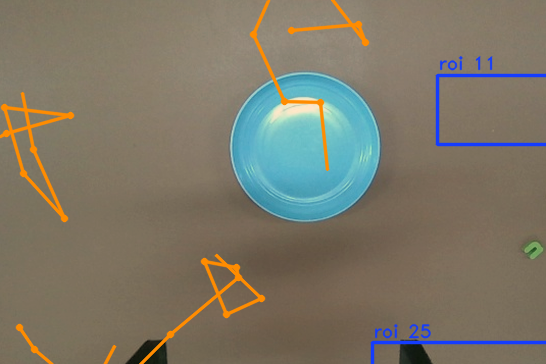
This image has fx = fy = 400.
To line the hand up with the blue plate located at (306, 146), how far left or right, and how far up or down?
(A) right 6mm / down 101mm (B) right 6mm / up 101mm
(B) right 6mm / up 101mm
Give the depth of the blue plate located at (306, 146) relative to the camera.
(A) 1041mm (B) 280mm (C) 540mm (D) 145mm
(C) 540mm
